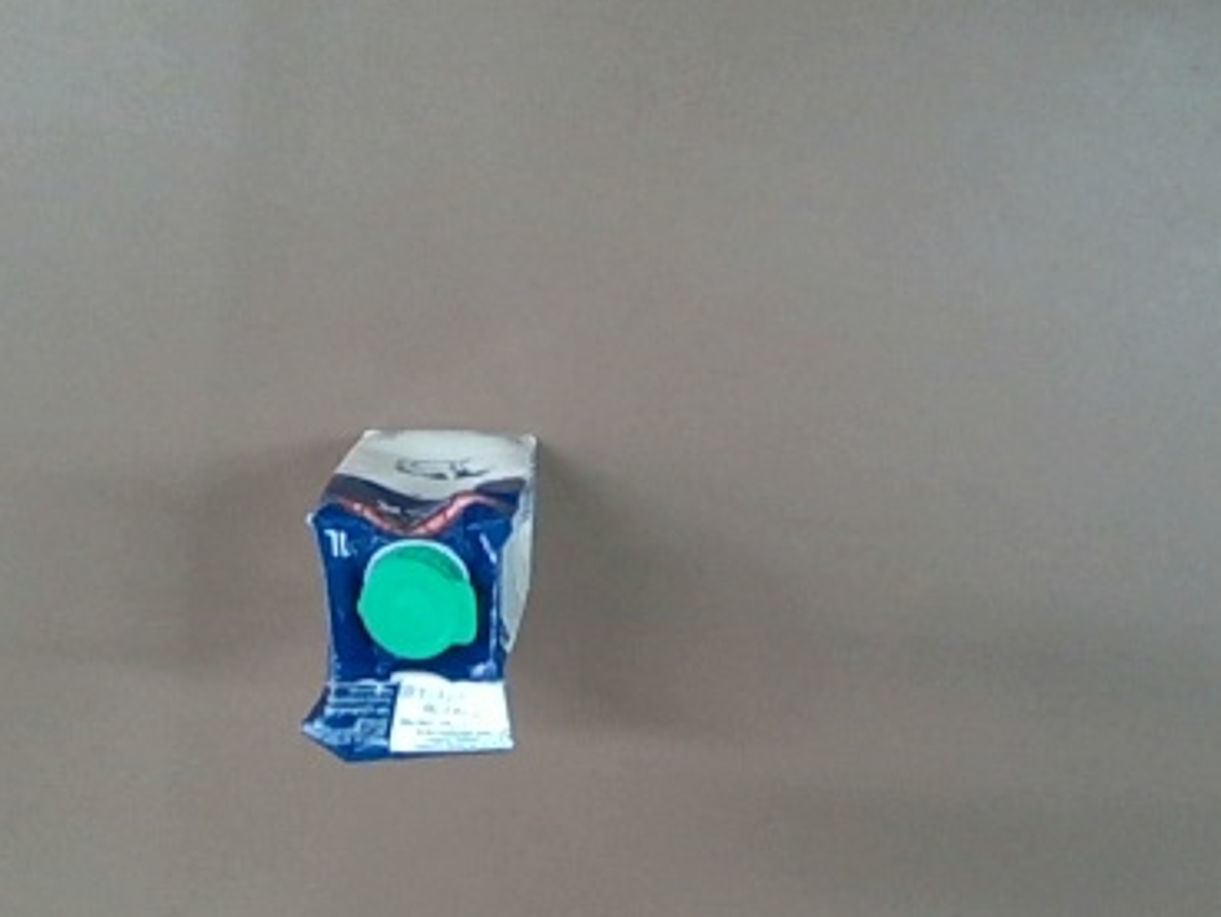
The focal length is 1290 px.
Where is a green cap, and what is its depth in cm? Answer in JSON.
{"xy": [418, 607], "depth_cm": 36.5}
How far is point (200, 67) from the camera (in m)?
0.518
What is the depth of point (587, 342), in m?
0.541
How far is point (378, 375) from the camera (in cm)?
54.5
